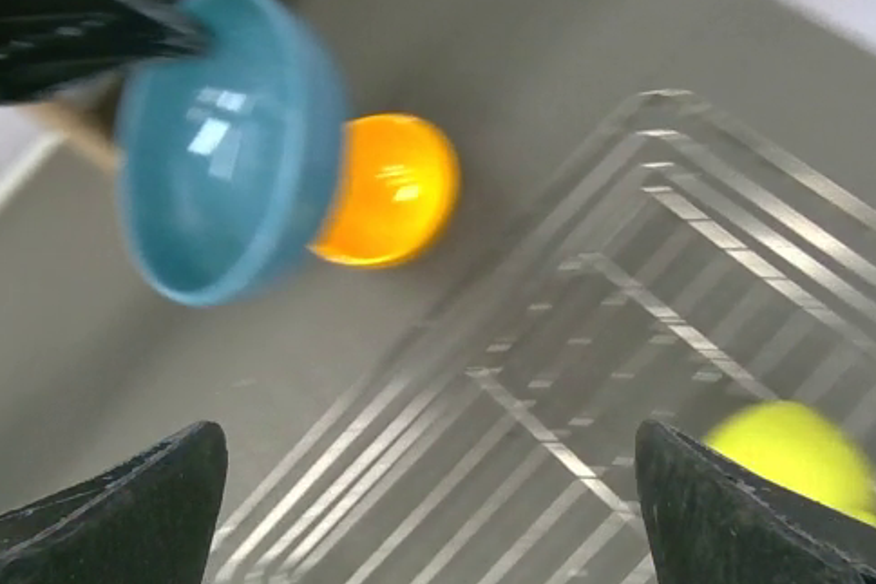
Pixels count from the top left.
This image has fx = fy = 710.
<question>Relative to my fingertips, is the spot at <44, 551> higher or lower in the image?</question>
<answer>In the image, the spot at <44, 551> appears lower than the fingertips.</answer>
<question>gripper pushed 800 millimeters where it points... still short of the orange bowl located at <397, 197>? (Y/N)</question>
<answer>N.</answer>
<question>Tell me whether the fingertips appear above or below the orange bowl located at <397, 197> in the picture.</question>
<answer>In the picture, the fingertips are below the orange bowl located at <397, 197>.</answer>
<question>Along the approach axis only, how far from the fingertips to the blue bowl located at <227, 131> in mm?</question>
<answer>Roughly 175 millimeters.</answer>
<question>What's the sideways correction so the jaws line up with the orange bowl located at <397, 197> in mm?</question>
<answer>Should be 32 millimeters to the left.</answer>
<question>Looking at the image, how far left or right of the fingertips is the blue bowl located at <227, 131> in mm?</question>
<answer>Just about 87 millimeters to the left.</answer>
